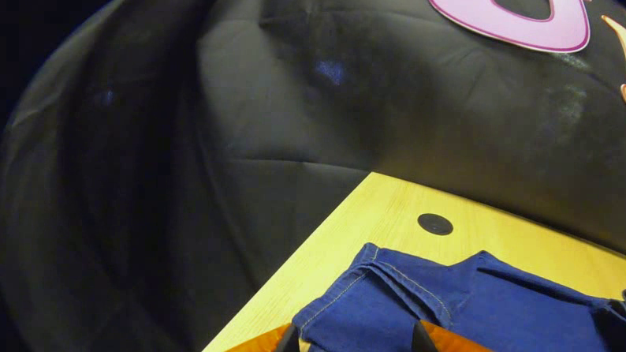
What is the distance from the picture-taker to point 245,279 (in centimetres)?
61.2

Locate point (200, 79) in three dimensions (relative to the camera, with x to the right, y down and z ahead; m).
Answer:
(-0.249, -0.245, 0.473)

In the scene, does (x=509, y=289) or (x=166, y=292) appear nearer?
(x=509, y=289)

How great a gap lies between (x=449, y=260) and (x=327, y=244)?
5.55 inches

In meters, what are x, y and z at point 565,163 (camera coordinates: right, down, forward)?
(0.405, -0.056, 0.261)

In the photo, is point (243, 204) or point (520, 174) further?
point (243, 204)

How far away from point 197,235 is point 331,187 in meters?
0.335

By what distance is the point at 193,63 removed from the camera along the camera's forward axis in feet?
1.488

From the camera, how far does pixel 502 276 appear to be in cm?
19.1

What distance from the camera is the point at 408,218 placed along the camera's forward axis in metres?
0.323

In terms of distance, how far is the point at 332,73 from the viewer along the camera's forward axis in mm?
418

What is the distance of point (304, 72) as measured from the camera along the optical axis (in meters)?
0.435

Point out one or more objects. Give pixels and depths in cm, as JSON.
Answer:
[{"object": "table", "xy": [390, 211], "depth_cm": 34.1}]

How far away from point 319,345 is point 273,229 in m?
0.420

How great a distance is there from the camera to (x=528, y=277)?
0.566 ft

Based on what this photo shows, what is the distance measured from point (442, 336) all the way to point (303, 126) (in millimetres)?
434

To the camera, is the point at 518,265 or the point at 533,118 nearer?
the point at 518,265

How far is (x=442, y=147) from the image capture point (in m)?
0.380
